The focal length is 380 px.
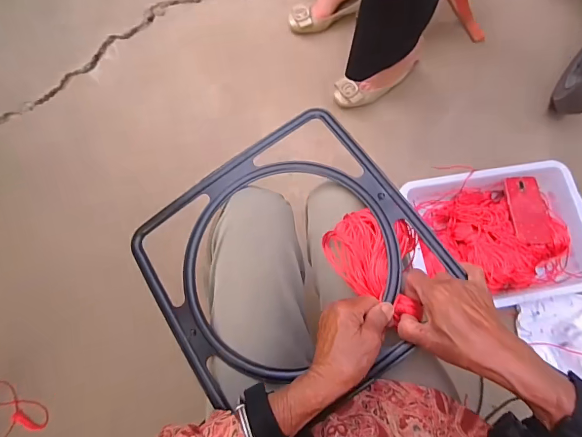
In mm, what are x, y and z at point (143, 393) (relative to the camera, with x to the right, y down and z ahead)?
(-401, 476, 1061)

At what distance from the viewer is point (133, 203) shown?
1.033 meters

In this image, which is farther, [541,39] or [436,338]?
[541,39]

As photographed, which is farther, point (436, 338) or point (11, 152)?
point (11, 152)

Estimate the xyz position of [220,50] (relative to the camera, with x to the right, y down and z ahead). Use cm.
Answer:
(-19.0, -45.7, 104.9)

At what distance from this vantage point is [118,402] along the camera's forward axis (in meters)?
1.022

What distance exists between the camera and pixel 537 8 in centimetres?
109.6

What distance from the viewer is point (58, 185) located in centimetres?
99.3

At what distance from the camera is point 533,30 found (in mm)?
1127

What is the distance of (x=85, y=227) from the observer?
1014mm

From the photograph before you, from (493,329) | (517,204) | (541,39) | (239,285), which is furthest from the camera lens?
(541,39)

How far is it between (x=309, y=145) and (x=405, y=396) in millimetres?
655

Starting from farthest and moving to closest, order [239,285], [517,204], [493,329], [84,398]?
[84,398]
[517,204]
[239,285]
[493,329]

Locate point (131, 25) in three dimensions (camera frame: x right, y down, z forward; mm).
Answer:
(-450, -548, 1108)

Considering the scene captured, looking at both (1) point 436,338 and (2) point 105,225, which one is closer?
(1) point 436,338

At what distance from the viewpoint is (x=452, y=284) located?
0.383 metres

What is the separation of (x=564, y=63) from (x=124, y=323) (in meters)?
1.509

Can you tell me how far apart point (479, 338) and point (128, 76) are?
3.388 ft

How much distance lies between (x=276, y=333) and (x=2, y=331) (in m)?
0.793

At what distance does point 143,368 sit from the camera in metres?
1.079

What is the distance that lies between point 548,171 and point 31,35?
1368 mm

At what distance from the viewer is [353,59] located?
0.755 meters

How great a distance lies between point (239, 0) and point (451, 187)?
0.790 m
